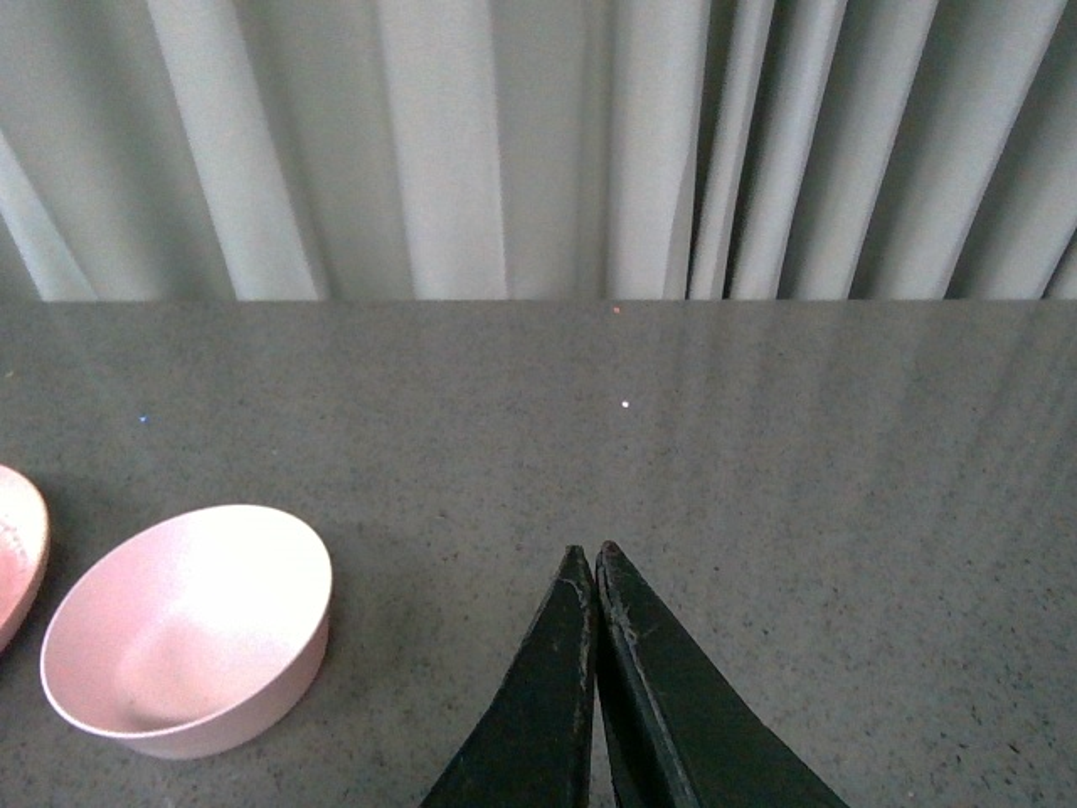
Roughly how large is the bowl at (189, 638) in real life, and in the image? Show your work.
Real size ≈ 12.2 cm
Edge pixels: (47, 632), (327, 632)
Size in pixels = 327 - 47 = 280 px
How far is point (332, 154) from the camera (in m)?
0.586
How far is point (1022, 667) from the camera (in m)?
0.320
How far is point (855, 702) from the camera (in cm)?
30.4
